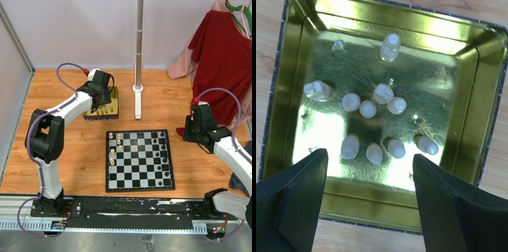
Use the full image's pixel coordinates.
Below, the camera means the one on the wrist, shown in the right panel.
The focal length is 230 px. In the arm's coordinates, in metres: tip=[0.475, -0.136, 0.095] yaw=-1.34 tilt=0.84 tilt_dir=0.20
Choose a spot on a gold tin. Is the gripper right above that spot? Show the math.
Gold tin: at (458, 131)
Spot straight below the gripper: (367, 144)
Gap right in the picture ~ 0.091 m
Gap up in the picture ~ 0.014 m
Picture right, in the arm's axes = (cos(yaw), sin(yaw)) = (cos(-1.34), sin(-1.34)) = (0.229, -0.973)
Picture up, in the arm's axes = (-sin(yaw), cos(yaw)) = (0.973, 0.229)
Move = gap right * picture right + gap up * picture up = 0.091 * (0.229, -0.973) + 0.014 * (0.973, 0.229) = (0.034, -0.085) m
Target = tip + move = (0.475, -0.136) + (0.034, -0.085) = (0.509, -0.221) m
Length of the move = sqrt(0.034**2 + (-0.085)**2) = 0.092 m
Lined up (within 0.02 m)? 0.092 >= 0.02, so no
